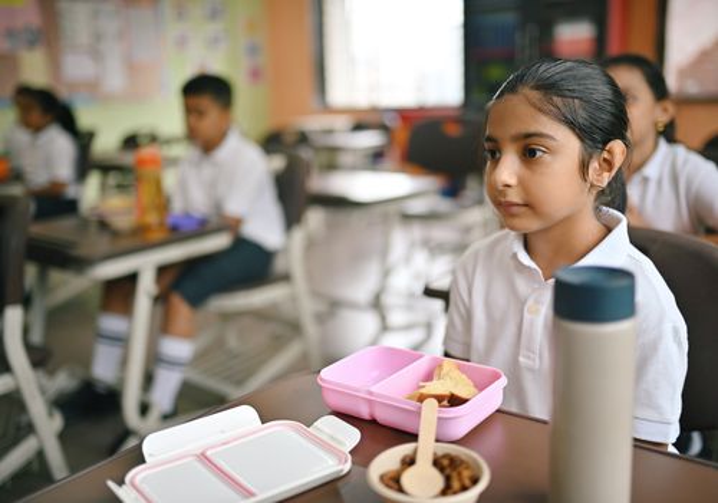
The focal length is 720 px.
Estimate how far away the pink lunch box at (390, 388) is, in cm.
83.2
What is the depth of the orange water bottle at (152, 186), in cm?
216.4
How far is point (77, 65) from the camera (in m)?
5.59
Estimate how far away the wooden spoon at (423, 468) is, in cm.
61.7
